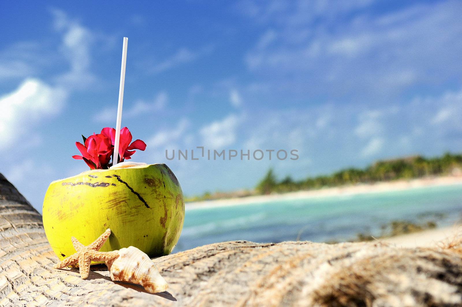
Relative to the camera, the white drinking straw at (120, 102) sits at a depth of 0.664 metres.
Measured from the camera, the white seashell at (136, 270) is 0.499 metres away.
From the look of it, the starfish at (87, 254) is 0.580 metres from the camera.
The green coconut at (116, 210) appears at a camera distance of 0.596 metres.
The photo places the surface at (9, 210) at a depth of 0.857 metres.
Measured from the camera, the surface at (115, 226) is 0.598 metres away.
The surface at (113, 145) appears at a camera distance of 0.665 metres.
